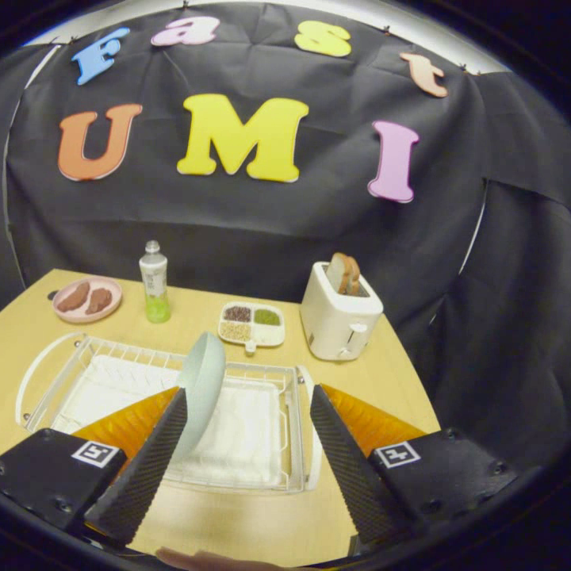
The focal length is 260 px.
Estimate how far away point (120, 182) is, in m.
0.636
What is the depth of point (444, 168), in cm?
58.8
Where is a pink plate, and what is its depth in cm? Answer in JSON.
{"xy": [74, 316], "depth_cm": 53.5}
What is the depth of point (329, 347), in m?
0.527
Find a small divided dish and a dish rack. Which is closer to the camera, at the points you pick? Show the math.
Small divided dish: at (247, 319), depth ~ 65.0 cm
Dish rack: at (243, 458), depth ~ 31.0 cm
Comparison: 31.0 < 65.0
Closer to the camera: dish rack
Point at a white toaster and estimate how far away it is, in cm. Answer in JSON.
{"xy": [339, 316], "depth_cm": 48.5}
